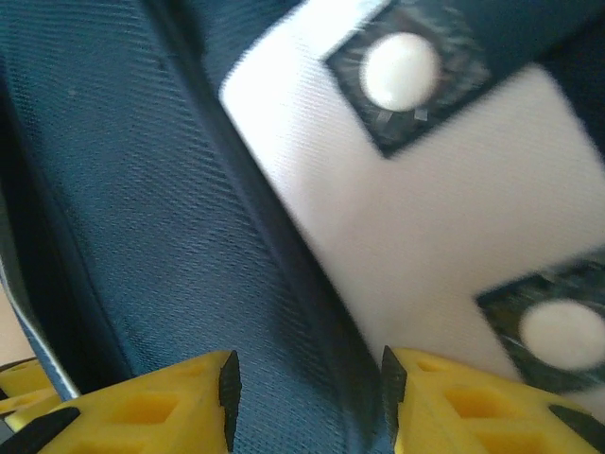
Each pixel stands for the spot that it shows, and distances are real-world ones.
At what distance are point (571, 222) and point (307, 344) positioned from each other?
0.064 meters

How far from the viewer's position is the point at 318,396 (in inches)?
3.95

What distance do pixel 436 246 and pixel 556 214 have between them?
2.1cm

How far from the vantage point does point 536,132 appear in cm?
6.3

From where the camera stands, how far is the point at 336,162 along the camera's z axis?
0.270 ft

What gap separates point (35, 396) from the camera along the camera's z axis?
0.623 feet

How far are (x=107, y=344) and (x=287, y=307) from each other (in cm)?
9.7

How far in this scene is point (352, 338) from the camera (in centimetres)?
9.5

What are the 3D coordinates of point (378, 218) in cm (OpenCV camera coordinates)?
(1.7, -0.3, 8.1)

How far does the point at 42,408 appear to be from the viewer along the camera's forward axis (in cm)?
17.5

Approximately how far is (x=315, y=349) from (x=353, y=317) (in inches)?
0.52

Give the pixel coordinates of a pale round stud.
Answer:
(402,71)

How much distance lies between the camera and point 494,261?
0.232 feet

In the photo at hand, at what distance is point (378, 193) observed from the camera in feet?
0.261

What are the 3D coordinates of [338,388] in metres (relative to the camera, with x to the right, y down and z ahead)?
(0.010, 0.041, 0.097)

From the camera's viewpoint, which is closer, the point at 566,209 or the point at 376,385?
the point at 566,209
